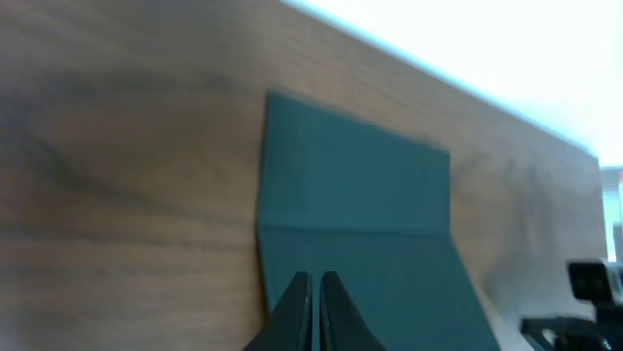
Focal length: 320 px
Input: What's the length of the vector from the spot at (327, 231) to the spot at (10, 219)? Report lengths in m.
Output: Estimated: 0.147 m.
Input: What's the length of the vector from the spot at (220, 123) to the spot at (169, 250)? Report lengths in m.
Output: Estimated: 0.067 m.
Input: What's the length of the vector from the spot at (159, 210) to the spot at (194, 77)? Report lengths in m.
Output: Estimated: 0.067 m.
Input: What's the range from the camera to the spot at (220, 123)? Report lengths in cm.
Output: It's roughly 16.4 cm from the lens.
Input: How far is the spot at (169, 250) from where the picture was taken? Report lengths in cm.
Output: Roughly 14.4 cm.
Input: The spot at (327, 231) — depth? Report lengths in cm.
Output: 19.8 cm from the camera.
